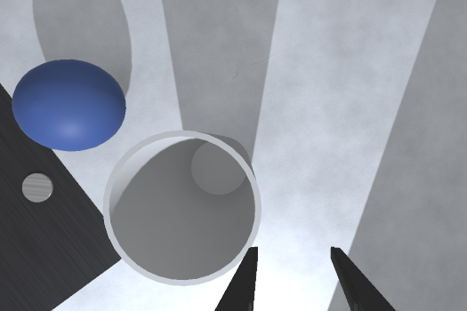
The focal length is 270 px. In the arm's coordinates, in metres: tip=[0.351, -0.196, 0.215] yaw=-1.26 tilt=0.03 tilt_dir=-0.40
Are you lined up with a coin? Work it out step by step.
Coin: pixel (37, 187)
Where the gripper would land: (280, 183)
Error right in the image ≈ -0.207 m
Error up in the image ≈ -0.002 m
Image right, in the arm's axes = (cos(yaw), sin(yaw)) = (cos(-1.26), sin(-1.26)) = (0.306, -0.952)
Image up, in the arm's axes = (-sin(yaw), cos(yaw)) = (0.952, 0.306)
Move = error right × image right + error up × image up = -0.207 × (0.306, -0.952) + (-0.002) × (0.952, 0.306) = (-0.065, 0.196) m
Goal = tip + move = (0.351, -0.196) + (-0.065, 0.196) = (0.286, 0.000) m
Distance to move = √((-0.065)² + 0.196²) = 0.206 m
Lined up (within 0.02 m)? 0.206 ≥ 0.02, so no
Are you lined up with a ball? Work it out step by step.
Ball: pixel (68, 105)
Where the gripper would land: (280, 183)
Error right in the image ≈ -0.136 m
Error up in the image ≈ 0.067 m
Image right, in the arm's axes = (cos(yaw), sin(yaw)) = (cos(-1.26), sin(-1.26)) = (0.306, -0.952)
Image up, in the arm's axes = (-sin(yaw), cos(yaw)) = (0.952, 0.306)
Move = error right × image right + error up × image up = -0.136 × (0.306, -0.952) + 0.067 × (0.952, 0.306) = (0.022, 0.150) m
Goal = tip + move = (0.351, -0.196) + (0.022, 0.150) = (0.373, -0.046) m
Distance to move = √(0.022² + 0.150²) = 0.152 m
Lined up (within 0.02 m)? 0.152 ≥ 0.02, so no
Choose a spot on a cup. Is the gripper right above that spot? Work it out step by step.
Cup: pixel (182, 207)
Where the gripper would land: (280, 183)
Error right in the image ≈ -0.071 m
Error up in the image ≈ -0.006 m
Image right, in the arm's axes = (cos(yaw), sin(yaw)) = (cos(-1.26), sin(-1.26)) = (0.306, -0.952)
Image up, in the arm's axes = (-sin(yaw), cos(yaw)) = (0.952, 0.306)
Move = error right × image right + error up × image up = -0.071 × (0.306, -0.952) + (-0.006) × (0.952, 0.306) = (-0.027, 0.066) m
Goal = tip + move = (0.351, -0.196) + (-0.027, 0.066) = (0.324, -0.130) m
Distance to move = √((-0.027)² + 0.066²) = 0.071 m
Lined up (within 0.02 m)? 0.071 ≥ 0.02, so no
